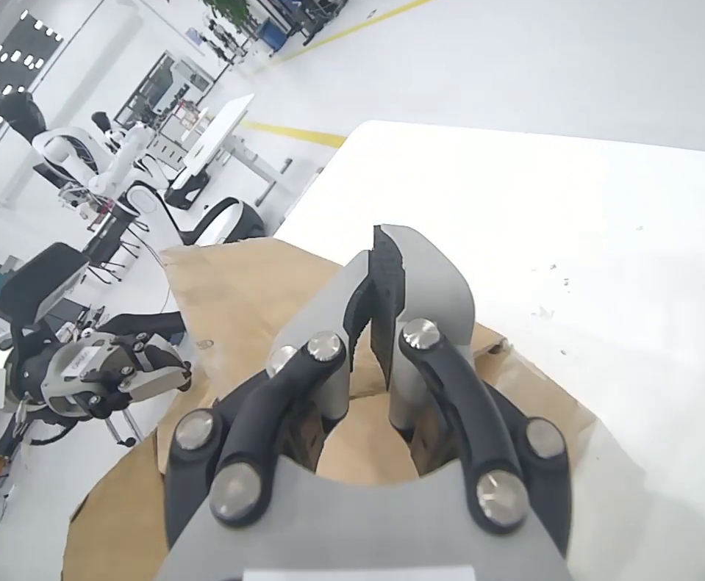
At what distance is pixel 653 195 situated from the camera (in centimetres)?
27.2

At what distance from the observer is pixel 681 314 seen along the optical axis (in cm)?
23.1

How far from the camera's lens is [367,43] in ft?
9.645

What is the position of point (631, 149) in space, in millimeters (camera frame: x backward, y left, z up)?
(-299, -268, 134)

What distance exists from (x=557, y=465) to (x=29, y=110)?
2518mm

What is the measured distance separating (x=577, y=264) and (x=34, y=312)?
1.483 ft

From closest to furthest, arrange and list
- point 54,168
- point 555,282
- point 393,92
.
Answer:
1. point 555,282
2. point 54,168
3. point 393,92

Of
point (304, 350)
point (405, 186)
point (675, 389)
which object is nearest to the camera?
point (304, 350)

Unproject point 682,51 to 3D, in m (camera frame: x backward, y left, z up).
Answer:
(-0.878, -1.025, 0.737)

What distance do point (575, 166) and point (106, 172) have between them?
6.788ft

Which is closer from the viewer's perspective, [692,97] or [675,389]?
[675,389]

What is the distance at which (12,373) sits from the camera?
0.327m

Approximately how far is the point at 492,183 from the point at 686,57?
3.672ft

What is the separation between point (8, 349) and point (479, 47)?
213.9 centimetres

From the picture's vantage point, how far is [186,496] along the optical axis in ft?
0.230

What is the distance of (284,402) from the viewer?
0.254 ft

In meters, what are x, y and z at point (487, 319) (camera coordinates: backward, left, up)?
(-0.347, -0.133, -0.030)

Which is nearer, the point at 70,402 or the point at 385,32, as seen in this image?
the point at 70,402

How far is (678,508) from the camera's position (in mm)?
197

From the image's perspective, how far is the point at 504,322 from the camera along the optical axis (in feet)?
1.092

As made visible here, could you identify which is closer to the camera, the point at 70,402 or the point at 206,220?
the point at 70,402

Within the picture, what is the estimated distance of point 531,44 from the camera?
139.1cm

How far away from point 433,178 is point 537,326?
28.1 cm
